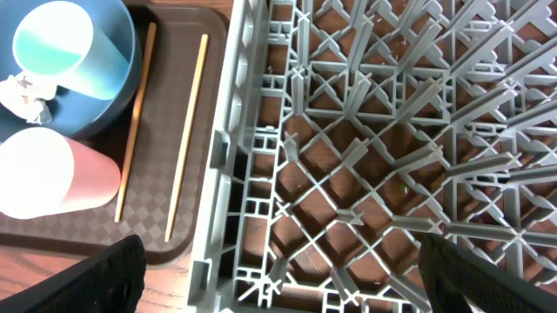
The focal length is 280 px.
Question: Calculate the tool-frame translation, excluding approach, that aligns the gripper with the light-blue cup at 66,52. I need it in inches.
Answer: Left 8.6 in; up 1.9 in.

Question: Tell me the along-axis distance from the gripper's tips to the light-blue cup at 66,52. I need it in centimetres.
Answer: 23.5 cm.

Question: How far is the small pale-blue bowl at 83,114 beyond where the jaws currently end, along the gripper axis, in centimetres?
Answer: 24.7 cm.

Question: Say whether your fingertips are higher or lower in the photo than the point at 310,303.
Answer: Higher.

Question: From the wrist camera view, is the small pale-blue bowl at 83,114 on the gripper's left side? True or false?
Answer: True.

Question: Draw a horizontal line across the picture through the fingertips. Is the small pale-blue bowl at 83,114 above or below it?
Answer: Above.

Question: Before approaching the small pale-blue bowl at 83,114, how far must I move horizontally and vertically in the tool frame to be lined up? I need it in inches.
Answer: Left 9.0 in; down 0.9 in.

